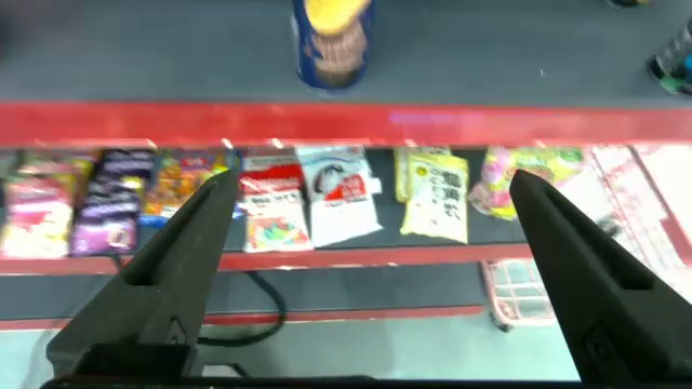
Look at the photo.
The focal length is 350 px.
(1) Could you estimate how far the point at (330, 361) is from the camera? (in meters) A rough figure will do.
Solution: 1.06 meters or so.
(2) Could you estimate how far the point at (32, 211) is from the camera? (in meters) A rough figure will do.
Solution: 0.66 meters or so.
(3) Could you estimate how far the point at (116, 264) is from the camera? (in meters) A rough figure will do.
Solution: 0.67 meters or so.
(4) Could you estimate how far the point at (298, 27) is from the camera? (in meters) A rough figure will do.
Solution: 0.27 meters or so.
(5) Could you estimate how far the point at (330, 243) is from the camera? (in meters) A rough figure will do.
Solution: 0.69 meters or so.
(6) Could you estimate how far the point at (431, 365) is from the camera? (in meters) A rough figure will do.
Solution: 1.08 meters or so.
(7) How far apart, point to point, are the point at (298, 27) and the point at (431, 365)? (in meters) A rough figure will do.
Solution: About 1.08 meters apart.
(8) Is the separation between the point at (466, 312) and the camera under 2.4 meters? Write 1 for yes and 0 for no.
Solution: 1
